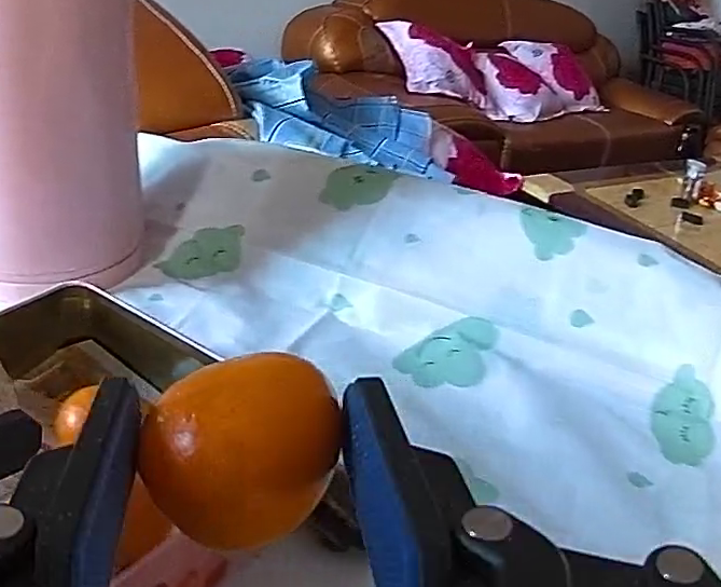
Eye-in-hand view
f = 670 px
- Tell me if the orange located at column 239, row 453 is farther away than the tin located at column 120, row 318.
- no
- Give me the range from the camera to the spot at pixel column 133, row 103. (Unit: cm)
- 37.4 cm
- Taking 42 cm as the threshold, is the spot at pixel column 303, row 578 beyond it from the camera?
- no
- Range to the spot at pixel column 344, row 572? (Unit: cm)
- 24.2 cm
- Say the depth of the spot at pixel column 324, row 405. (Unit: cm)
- 11.8 cm
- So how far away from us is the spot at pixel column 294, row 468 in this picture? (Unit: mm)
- 111 mm
